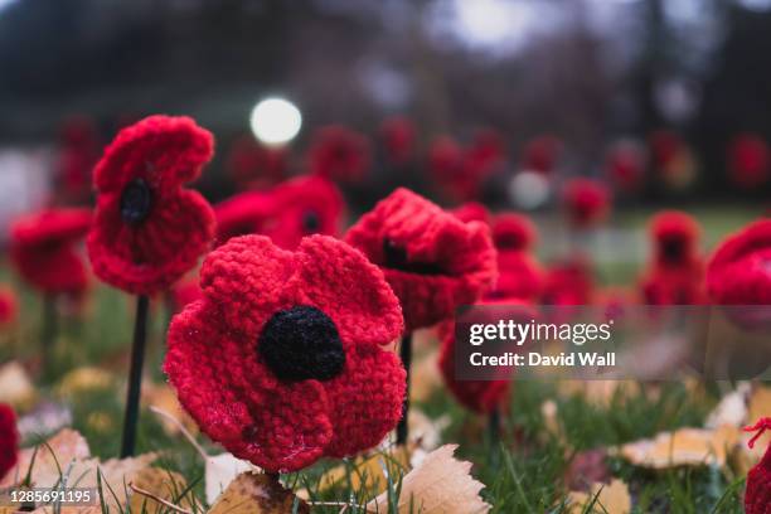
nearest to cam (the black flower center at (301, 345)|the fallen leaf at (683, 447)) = the black flower center
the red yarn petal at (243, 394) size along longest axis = 71 mm
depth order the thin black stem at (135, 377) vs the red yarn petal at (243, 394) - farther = the thin black stem
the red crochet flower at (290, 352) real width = 85 mm
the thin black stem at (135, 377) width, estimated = 6 mm
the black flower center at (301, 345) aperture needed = 31 mm
